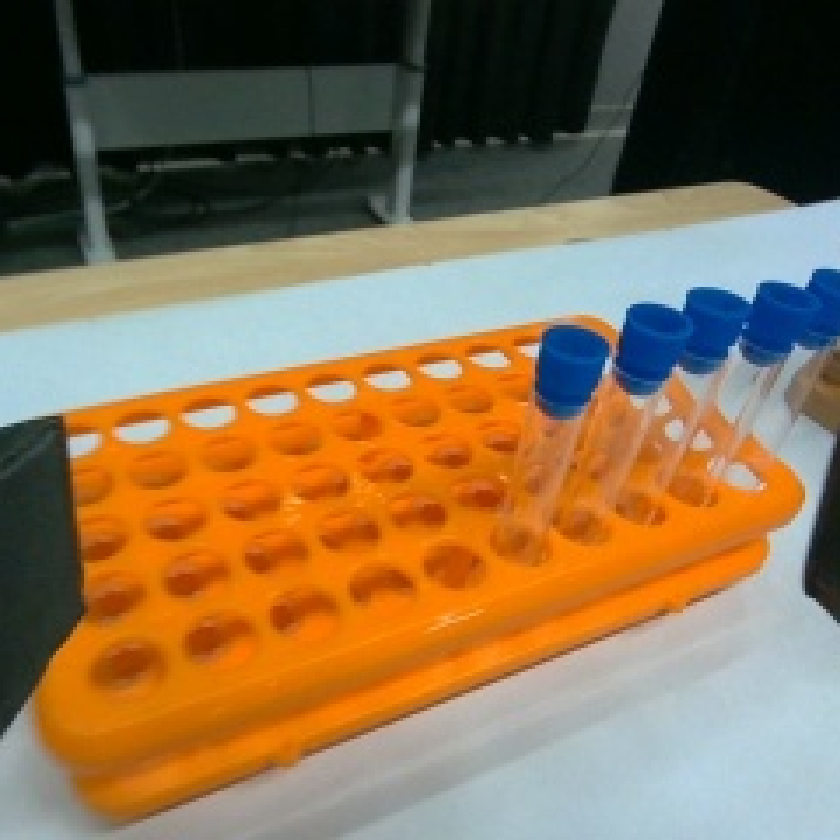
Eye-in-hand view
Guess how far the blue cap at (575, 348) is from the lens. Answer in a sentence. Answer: The depth of the blue cap at (575, 348) is 7.0 inches.
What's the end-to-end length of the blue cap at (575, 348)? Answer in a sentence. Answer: In the real world, the longest dimension of the blue cap at (575, 348) is about 0.9 inches.
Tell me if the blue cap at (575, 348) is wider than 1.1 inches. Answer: no
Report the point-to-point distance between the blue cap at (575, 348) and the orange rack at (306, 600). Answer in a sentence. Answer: A straight line from the blue cap at (575, 348) to the orange rack at (306, 600) would be 3.8 inches long.
